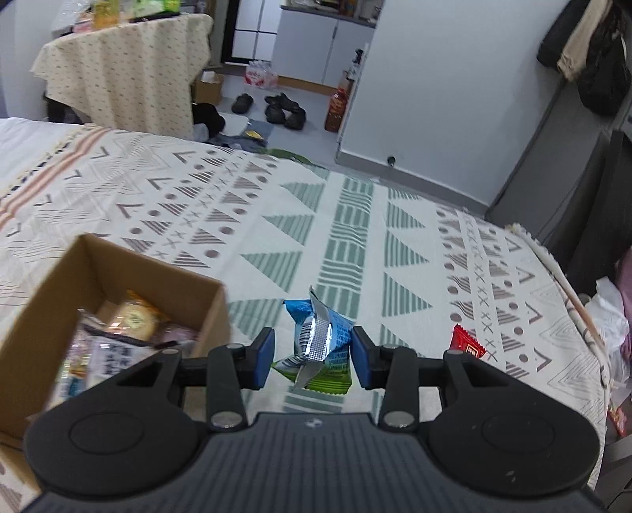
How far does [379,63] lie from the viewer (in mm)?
1075

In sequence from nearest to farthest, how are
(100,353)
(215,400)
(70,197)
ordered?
(215,400) < (100,353) < (70,197)

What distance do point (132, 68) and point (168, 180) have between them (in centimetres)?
43.3

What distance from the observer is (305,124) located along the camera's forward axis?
5.455 feet

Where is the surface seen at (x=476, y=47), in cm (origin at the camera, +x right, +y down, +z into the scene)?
(70.6, -93.4, 86.2)

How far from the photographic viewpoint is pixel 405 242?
0.418 meters

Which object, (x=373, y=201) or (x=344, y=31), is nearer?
(x=373, y=201)

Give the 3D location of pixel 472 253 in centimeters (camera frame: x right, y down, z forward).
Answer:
(26.0, -1.7, 43.1)

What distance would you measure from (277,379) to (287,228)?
0.210m

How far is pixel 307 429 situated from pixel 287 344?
0.749 ft

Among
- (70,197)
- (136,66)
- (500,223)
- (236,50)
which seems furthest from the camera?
(236,50)

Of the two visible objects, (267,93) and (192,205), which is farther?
(267,93)

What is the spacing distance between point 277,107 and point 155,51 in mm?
1162

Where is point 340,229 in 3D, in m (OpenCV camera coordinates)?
(0.038, -0.047, 0.412)

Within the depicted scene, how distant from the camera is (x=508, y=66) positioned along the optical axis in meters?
0.865

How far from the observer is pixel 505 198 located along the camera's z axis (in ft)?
4.173

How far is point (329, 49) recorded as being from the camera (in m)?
1.889

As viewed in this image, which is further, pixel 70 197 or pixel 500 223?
pixel 500 223

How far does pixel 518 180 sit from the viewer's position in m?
1.170

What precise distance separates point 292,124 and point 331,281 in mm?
1474

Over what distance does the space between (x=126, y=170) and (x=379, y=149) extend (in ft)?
4.036

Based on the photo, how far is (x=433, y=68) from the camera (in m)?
1.008

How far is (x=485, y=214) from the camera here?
1.418 meters
